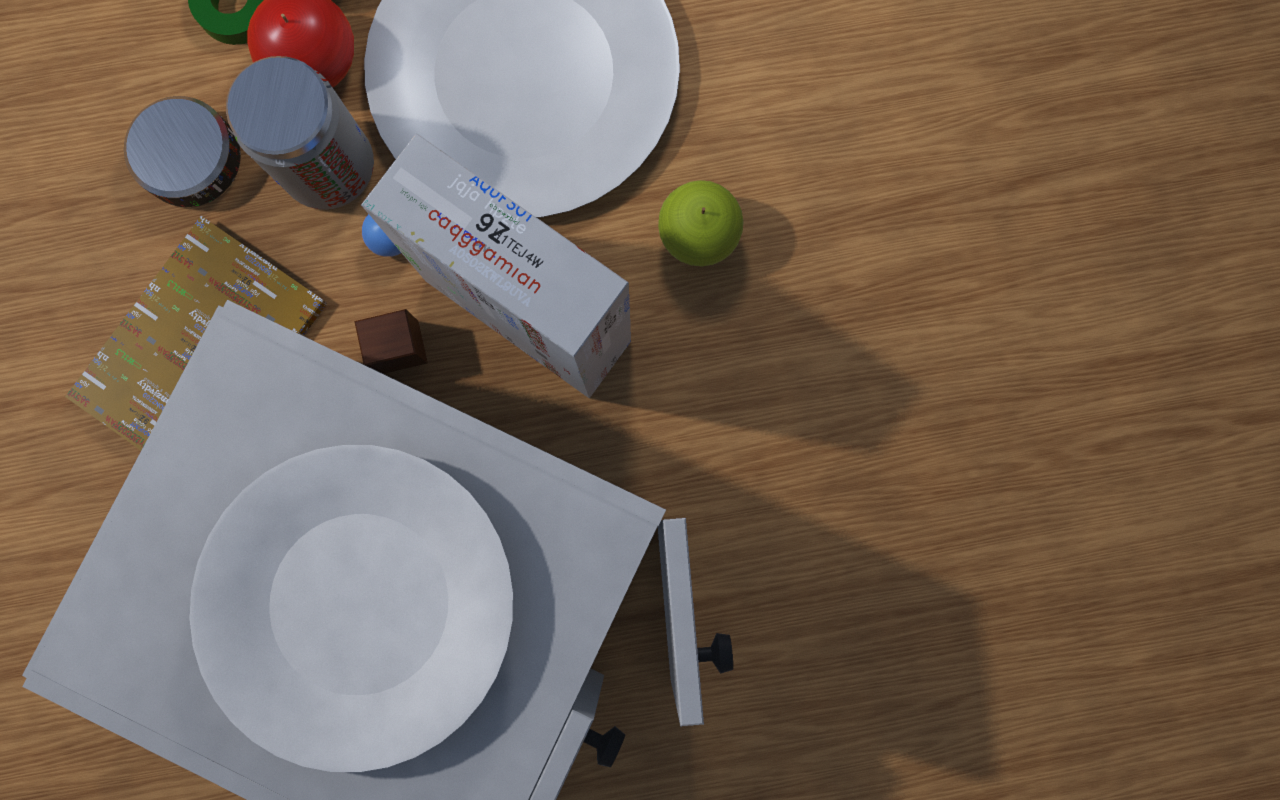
Guess how far the point at (120, 465) is from the lens.
Answer: 90.4cm
Looking at this photo, what's the depth of the can at (182, 151)?
Answer: 89.8cm
Please tell me the depth of the block at (391, 341) as seen from the camera.
Answer: 86.3cm
In this image, which is closer: the plate at (351, 608) or the point at (454, 92)?
Answer: the plate at (351, 608)
